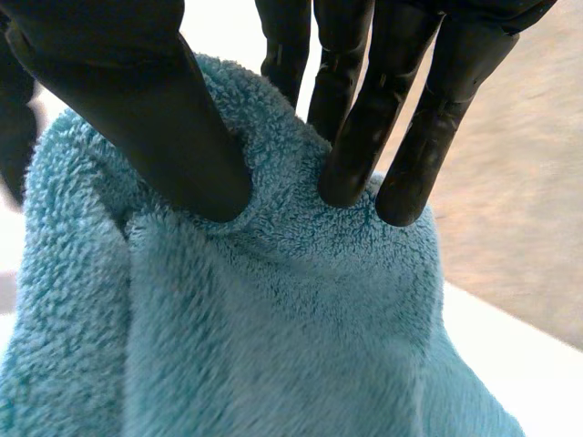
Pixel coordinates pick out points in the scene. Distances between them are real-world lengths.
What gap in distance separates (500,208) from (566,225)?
8.6 centimetres

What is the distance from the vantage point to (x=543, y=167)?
51.3 cm

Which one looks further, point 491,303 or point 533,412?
point 491,303

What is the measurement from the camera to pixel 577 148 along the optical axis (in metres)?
0.48

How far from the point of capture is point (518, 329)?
49.5cm

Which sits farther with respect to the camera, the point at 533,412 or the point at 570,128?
the point at 570,128

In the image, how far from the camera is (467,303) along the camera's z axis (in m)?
0.54

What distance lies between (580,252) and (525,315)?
0.12 meters

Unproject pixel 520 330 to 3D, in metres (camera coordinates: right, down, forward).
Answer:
(0.322, 0.160, 0.493)

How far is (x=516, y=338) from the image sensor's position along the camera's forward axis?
0.47 meters

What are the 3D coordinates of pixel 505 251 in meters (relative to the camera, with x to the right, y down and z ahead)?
(0.332, 0.056, 0.546)

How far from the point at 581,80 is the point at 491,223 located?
226 mm

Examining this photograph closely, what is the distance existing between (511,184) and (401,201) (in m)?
0.53

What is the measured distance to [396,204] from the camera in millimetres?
118

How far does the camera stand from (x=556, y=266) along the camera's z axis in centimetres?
49.8

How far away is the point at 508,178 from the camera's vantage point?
54.6cm

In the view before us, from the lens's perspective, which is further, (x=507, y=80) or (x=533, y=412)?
(x=507, y=80)

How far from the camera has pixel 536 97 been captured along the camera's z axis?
1.713ft

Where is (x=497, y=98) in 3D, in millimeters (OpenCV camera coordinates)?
(330, -184, 560)

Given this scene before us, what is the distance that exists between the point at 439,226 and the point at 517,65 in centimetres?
27.5

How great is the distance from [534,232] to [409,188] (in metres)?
0.52
